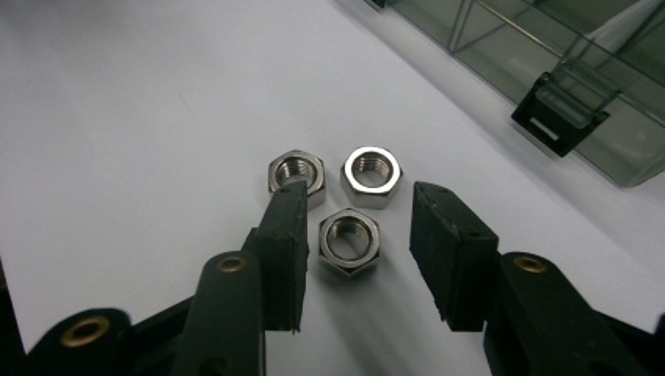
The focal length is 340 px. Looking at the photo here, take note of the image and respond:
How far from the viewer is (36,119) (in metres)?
0.157

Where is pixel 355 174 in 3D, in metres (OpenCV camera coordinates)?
(0.009, -0.005, 0.134)

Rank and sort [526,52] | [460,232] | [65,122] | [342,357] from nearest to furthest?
[460,232]
[342,357]
[526,52]
[65,122]

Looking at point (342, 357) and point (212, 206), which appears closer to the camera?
point (342, 357)

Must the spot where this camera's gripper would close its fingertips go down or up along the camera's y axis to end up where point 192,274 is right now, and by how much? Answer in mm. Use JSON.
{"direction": "down", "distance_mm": 25}

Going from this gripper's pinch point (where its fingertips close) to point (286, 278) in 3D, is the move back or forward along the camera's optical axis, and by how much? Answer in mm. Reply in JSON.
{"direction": "back", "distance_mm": 41}

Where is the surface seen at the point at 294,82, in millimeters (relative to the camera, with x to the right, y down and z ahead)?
(-18, -51, 165)

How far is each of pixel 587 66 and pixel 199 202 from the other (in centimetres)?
14.9

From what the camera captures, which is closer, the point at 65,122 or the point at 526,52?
the point at 526,52

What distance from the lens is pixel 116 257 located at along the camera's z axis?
0.126 m

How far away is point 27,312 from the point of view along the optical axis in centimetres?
11.8

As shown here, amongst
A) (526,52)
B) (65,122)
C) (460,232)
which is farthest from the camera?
(65,122)

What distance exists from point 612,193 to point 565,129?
3.4 centimetres

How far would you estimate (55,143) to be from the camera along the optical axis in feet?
0.493

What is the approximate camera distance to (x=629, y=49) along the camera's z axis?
165mm

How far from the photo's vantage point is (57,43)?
0.180 meters

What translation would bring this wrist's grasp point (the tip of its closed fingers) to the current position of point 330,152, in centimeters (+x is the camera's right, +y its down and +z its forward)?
(-1.0, -2.1, 3.4)

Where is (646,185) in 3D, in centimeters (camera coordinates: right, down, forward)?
(12.7, -0.1, 13.7)

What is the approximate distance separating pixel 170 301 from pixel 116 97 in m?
0.105

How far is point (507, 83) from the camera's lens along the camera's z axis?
0.153 m

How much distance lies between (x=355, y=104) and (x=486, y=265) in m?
0.106

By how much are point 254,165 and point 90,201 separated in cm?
6.7

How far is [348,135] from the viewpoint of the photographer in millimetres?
150

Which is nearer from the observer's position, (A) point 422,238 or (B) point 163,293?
(A) point 422,238

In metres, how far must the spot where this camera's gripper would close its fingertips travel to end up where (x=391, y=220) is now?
0.025

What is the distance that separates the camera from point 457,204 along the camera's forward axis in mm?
83

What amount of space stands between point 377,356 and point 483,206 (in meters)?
0.070
